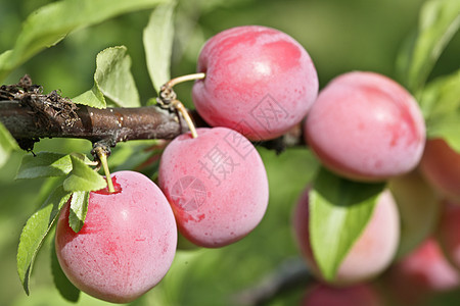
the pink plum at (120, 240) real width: 1.5 inches
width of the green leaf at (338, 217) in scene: 0.9 inches
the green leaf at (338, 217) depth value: 12.3 inches
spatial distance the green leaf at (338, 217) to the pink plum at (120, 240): 4.3 inches
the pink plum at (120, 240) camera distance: 9.1 inches
